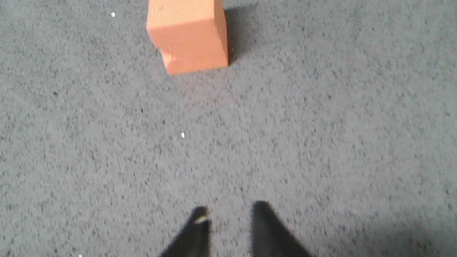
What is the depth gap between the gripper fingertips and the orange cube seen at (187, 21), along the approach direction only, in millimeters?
219 millimeters.
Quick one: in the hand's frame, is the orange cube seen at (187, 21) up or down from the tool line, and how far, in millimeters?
Up by 48 millimeters.
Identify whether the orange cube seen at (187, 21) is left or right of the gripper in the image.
Left.
